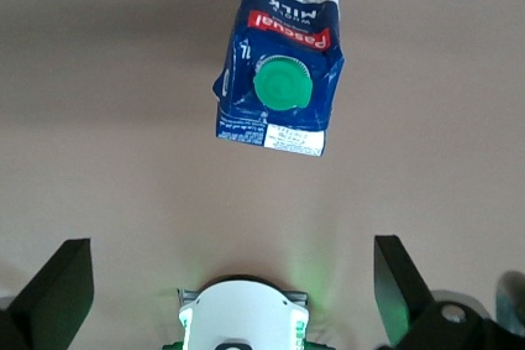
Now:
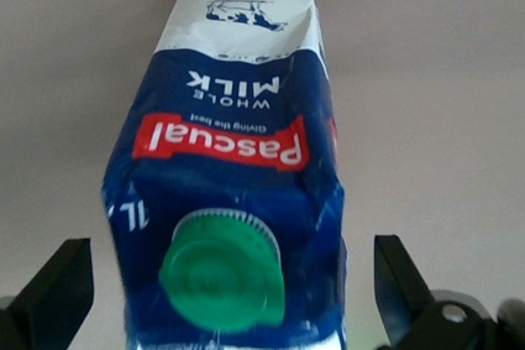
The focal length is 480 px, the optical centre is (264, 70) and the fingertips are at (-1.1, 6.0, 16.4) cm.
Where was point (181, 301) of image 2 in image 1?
[261, 93]
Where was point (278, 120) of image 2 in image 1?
[314, 29]
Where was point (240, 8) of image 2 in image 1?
out of view
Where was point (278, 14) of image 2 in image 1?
out of view
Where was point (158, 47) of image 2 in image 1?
out of view
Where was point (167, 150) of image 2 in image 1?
[263, 27]
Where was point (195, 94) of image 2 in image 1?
[273, 8]
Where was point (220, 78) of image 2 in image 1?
[284, 4]
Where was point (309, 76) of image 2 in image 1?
[333, 13]
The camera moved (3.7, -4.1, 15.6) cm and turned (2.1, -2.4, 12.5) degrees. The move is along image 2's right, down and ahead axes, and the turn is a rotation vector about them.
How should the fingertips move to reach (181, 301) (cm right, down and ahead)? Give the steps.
Match in image 1: (261, 93)
Lens distortion: small
Without the rotation = (261, 93) rotated by (-2.1, 2.4, -12.5) degrees = (288, 108)
Parallax in y = 108 - 301 = -193 px
Pixels from centre = 108 - 70 = 38 px
Depth = (focal length · move down - pixels from centre · move ahead) / parallax = (480 · (-4.1) - 38 · 15.6) / (-193) = (-1968 - 592.8) / (-193) = -2560.8 / (-193) = 13.3 cm
Right of the camera = (x - centre x) · depth / focal length = (181 - 264) · 13.3 / 480 = -2.3 cm
Down from the camera = (y - centre y) · depth / focal length = (301 - 70) · 13.3 / 480 = 6.4 cm
Offset = (right, down, depth) - fingertips = (-2.3, 6.4, 13.3) - (-1.1, 6.0, 16.4) = (-1.2, 0.4, -3.1) cm
Would closing now pinch that exact spot? maybe
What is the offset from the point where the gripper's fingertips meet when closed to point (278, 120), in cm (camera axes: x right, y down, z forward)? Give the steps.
Match in image 1: (314, 29)
Lens distortion: small
Without the rotation = (314, 29) rotated by (-2.1, 2.4, -12.5) degrees = (326, 34)
Parallax in y = 34 - 120 = -86 px
Pixels from centre = 34 - 70 = -36 px
Depth = (focal length · move down - pixels from centre · move ahead) / parallax = (480 · (-4.1) - (-36) · 15.6) / (-86) = (-1968 - (-561.6)) / (-86) = -1406.4 / (-86) = 16.4 cm
Right of the camera = (x - centre x) · depth / focal length = (278 - 264) · 16.4 / 480 = 0.5 cm
Down from the camera = (y - centre y) · depth / focal length = (120 - 70) · 16.4 / 480 = 1.7 cm
Offset = (right, down, depth) - fingertips = (0.5, 1.7, 16.4) - (-1.1, 6.0, 16.4) = (1.6, -4.3, 0.0) cm
Would closing now pinch that exact spot? no
